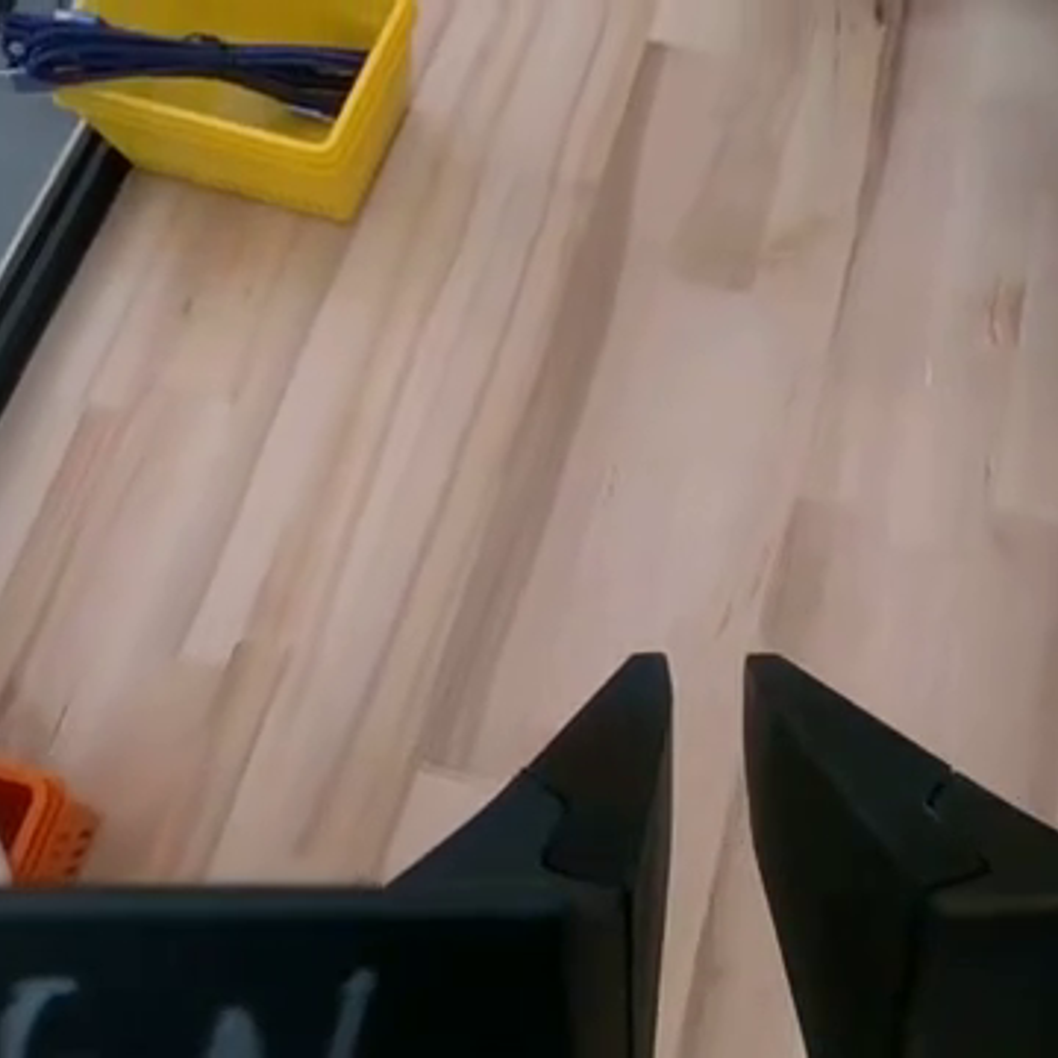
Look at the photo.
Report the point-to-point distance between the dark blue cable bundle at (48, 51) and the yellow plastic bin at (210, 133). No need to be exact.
3 inches
